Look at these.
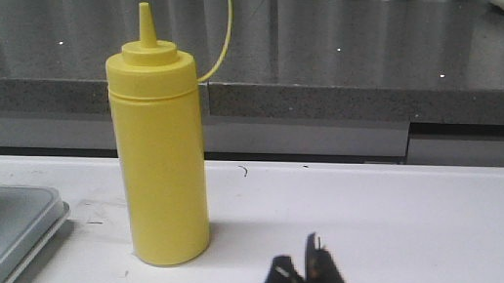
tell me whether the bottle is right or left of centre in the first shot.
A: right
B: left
B
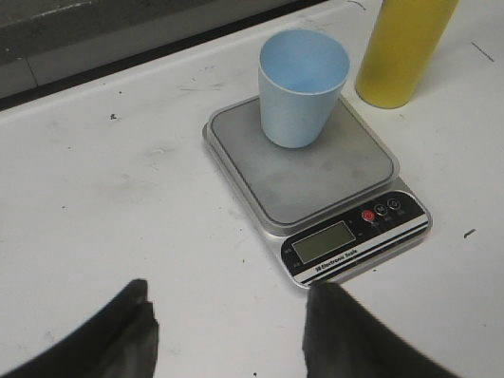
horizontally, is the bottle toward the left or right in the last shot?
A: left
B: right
B
